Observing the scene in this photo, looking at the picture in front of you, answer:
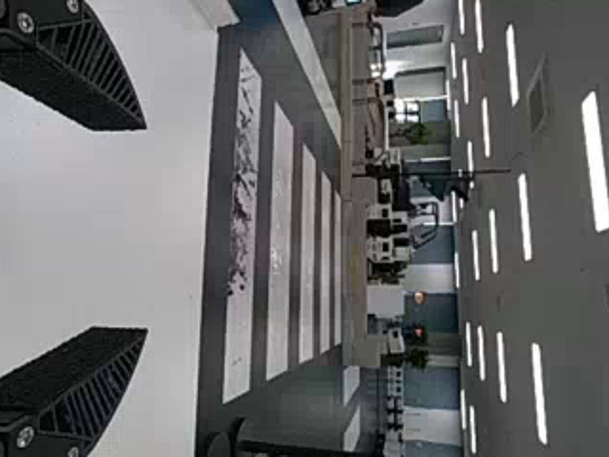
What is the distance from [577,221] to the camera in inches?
167.61

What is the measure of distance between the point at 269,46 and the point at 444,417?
13.480 meters

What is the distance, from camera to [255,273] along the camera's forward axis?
291.3 cm

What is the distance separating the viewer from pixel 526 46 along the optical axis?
5833 mm

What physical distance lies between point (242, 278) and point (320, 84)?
3.386 metres

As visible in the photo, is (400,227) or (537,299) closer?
(537,299)

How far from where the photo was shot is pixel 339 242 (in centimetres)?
632.8

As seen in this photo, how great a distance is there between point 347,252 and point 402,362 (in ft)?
27.111

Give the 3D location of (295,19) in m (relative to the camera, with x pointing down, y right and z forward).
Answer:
(-2.099, -0.091, 4.132)

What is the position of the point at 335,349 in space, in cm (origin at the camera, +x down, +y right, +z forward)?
(170.4, 43.3, 584.7)

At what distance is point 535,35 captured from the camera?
17.936ft

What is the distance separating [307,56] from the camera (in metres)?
4.577

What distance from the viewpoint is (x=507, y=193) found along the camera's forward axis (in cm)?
711.8

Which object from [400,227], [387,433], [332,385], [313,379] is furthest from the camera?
[387,433]

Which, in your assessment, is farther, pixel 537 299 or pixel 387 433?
pixel 387 433

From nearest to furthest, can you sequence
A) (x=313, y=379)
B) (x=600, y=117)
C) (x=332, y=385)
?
(x=600, y=117) → (x=313, y=379) → (x=332, y=385)

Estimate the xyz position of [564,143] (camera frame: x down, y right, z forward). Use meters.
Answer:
(-0.924, 2.820, 4.565)

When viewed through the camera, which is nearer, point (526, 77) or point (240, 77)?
point (240, 77)

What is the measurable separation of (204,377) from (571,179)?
4201 millimetres

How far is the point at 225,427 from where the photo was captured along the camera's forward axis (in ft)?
7.809

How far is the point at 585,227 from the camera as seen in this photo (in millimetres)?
4088

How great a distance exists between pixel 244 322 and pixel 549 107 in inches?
178.98

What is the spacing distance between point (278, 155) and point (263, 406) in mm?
1988
